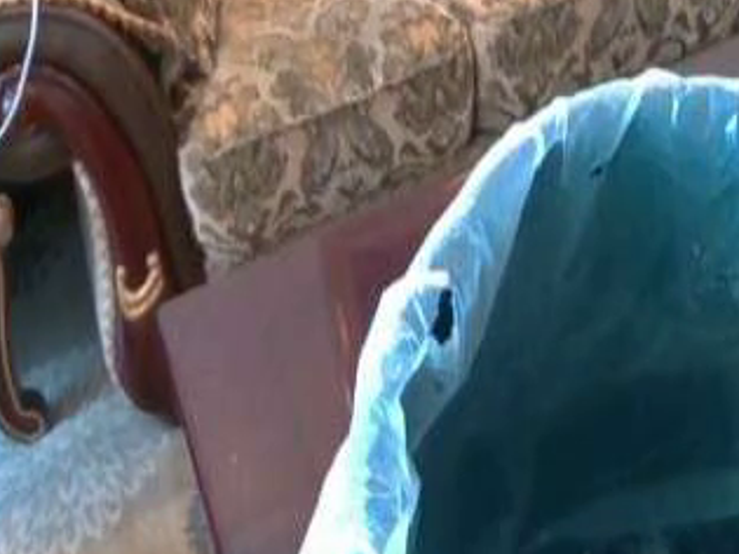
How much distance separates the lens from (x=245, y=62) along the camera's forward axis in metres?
1.311

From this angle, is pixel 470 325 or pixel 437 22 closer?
pixel 470 325

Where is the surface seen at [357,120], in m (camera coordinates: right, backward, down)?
(-0.023, -1.285, -0.190)

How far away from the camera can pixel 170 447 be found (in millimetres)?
1387

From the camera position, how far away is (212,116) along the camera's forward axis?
125.6cm

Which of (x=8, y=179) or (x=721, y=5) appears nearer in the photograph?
(x=8, y=179)

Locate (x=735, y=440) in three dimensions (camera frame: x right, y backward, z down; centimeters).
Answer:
(12.8, -27.4, 4.3)

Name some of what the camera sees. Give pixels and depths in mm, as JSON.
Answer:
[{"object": "whitish bag liner", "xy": [482, 285], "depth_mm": 210}]

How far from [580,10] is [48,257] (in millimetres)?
986

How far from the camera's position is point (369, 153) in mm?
1312

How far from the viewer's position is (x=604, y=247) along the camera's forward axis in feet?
0.818

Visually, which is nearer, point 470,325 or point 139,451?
point 470,325

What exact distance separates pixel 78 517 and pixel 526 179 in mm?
1274

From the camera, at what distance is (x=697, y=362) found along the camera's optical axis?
0.269 m

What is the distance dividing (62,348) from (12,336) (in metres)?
0.097

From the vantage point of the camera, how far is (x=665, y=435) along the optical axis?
0.908 feet

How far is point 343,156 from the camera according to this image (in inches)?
51.07

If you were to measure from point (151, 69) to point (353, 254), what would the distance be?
0.531m
